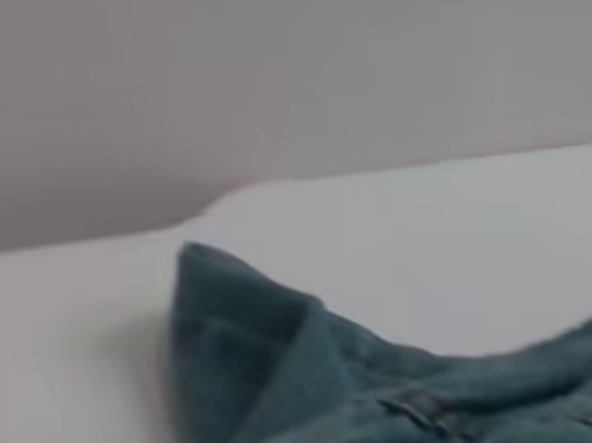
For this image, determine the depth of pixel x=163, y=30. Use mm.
458 millimetres
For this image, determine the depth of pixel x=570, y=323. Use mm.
423 millimetres
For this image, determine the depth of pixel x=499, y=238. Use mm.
488 millimetres
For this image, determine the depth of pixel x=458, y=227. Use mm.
494 millimetres
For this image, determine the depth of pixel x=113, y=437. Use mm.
336 millimetres
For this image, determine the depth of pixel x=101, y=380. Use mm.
362 millimetres
